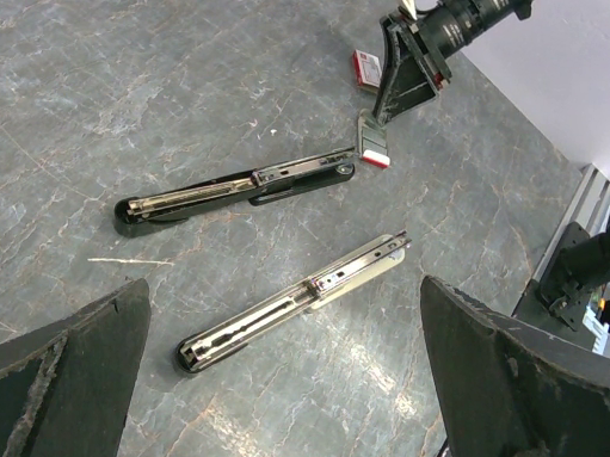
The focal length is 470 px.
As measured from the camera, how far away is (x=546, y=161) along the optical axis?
2.633 feet

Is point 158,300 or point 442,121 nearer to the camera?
point 158,300

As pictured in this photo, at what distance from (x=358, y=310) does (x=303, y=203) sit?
0.13 meters

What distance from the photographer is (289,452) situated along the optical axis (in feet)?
1.22

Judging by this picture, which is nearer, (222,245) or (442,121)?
(222,245)

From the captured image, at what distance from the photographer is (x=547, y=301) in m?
0.61

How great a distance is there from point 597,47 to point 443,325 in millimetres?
842

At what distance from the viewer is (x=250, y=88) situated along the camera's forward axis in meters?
0.56

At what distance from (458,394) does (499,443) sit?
22 millimetres

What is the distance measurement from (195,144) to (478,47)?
631 millimetres

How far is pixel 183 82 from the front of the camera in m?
0.51

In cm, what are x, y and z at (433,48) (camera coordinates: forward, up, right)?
(52.9, 20.3, 14.5)

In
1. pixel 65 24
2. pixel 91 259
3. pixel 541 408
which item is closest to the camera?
pixel 541 408

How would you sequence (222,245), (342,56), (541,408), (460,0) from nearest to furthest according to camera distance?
(541,408), (222,245), (460,0), (342,56)

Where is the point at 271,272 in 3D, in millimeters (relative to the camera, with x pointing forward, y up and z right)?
(445, -42, -32)

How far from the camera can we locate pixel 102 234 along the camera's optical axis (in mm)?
387

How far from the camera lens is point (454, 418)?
120 mm

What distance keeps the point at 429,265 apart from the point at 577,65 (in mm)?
513

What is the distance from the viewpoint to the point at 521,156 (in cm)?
77.1

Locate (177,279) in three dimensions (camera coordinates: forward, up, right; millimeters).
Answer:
(399, -44, -110)

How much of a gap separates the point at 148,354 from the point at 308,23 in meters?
0.53

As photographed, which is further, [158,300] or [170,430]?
[158,300]

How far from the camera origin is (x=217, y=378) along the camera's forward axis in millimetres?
374
